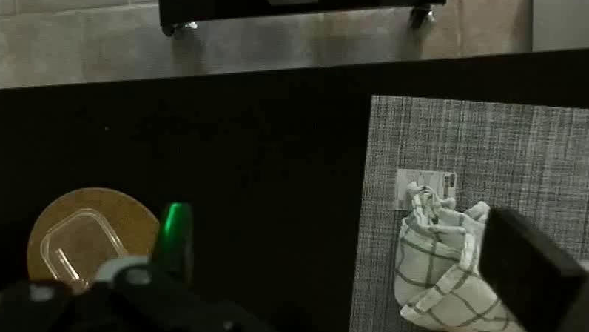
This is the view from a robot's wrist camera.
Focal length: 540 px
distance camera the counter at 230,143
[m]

Its depth is about 0.596m.

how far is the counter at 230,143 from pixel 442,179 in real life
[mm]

It's about 226mm.

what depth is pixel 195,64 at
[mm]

That's 1236mm.

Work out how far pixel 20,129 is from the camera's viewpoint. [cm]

Pixel 20,129 sits about 60.8cm away.

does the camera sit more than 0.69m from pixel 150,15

yes

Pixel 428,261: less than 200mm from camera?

no

